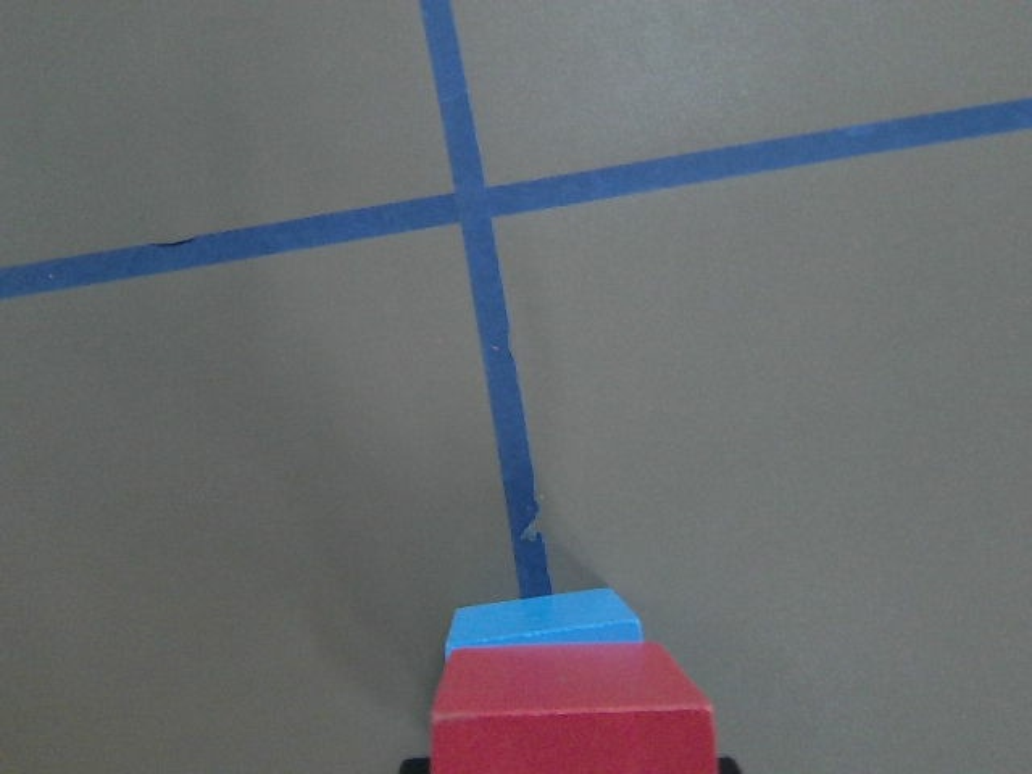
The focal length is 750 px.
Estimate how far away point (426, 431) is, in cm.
23.5
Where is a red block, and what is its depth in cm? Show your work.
Pixel: (518, 708)
Edge pixels: (434, 708), (711, 708)
Apparent size = 711 - 434 = 277 px
Physical size ≈ 5.2 cm
Distance = focal length * physical size / apparent size = 750 * 5.2 / 277 = 14.1 cm
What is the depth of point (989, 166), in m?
0.241
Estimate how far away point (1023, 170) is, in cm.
24.1
